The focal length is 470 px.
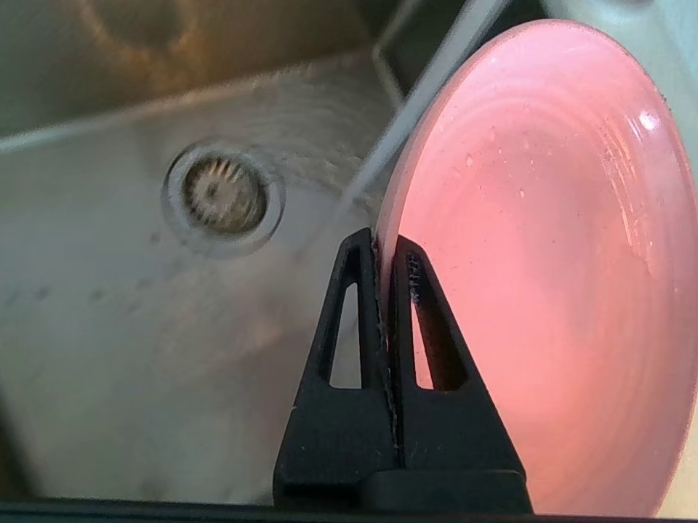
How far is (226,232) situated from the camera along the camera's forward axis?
0.463m

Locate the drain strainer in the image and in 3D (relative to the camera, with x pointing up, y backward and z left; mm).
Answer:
(222, 195), at (66, -469, 125)

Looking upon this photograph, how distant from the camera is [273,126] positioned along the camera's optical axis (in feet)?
1.657

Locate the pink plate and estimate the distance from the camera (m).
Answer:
(547, 269), 0.198 m

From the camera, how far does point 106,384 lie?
396 mm

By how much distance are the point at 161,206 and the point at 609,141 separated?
37.5 centimetres

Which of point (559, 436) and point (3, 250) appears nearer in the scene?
point (559, 436)

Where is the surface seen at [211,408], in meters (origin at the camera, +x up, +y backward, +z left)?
(-0.132, -0.423, 0.124)

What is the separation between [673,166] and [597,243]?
0.142ft

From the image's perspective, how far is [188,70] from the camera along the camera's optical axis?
0.439 metres

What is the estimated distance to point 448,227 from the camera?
0.167 metres

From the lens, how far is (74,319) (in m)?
0.397

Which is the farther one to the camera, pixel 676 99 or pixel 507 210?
pixel 676 99

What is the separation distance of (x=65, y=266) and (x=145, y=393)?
0.426 feet

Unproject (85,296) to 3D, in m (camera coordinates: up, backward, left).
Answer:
(-0.030, -0.404, 0.229)

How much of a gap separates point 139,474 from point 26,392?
0.372 ft

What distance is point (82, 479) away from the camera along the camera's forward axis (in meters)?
0.374

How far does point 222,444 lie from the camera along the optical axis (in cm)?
42.0
